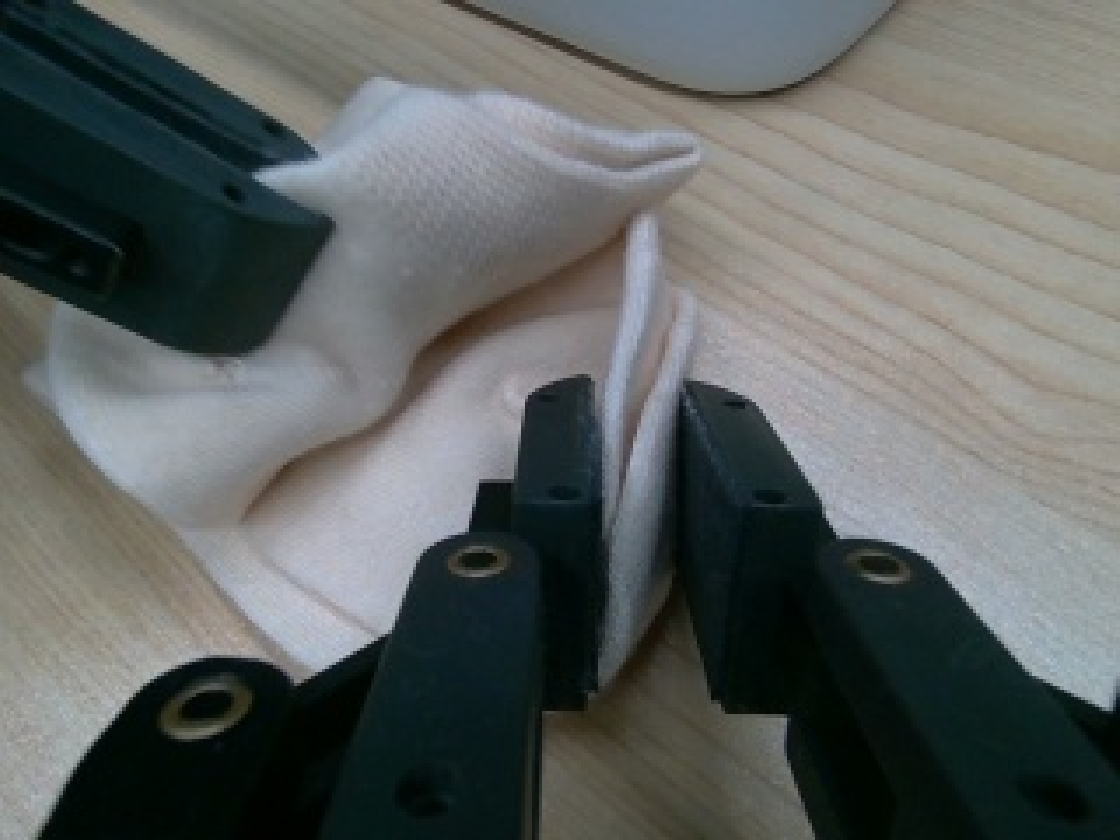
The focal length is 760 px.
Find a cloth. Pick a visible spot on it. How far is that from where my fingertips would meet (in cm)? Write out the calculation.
Where the fingertips would meet: pixel (633, 463), depth ≈ 11.2 cm
Cloth: pixel (309, 449), depth ≈ 9.9 cm
Forward = object depth - fingertip depth = 9.9 - 11.2 = -1.3 cm
Right of the fingertips ≈ -4.3 cm
Down from the fingertips ≈ -0.3 cm
Straight-line distance = √(forward² + right² + down²) = √((-1.3)² + (-4.3)² + (-0.3)²) = 4.5 cm
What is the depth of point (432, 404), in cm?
11.2
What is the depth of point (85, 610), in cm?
11.2
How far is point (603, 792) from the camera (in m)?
0.09
